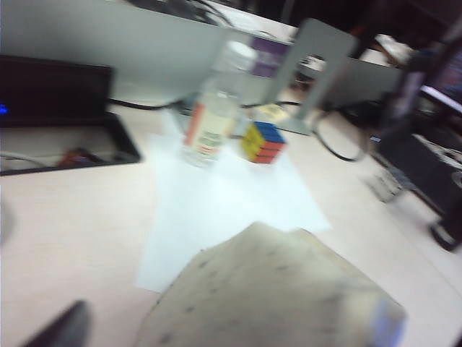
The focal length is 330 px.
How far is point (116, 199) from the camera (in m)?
0.43
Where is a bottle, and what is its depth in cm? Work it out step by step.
Position in the image: (217, 105)
Opposite edges: (198, 164), (238, 42)
Size in pixels = √((238 - 198)² + (164 - 42)²) = 128 px
True size ≈ 20.3 cm
Depth = focal length × true size / size in pixels = 330 × 20.3 / 128 = 52.3 cm
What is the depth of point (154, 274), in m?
0.39
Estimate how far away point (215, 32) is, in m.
0.58
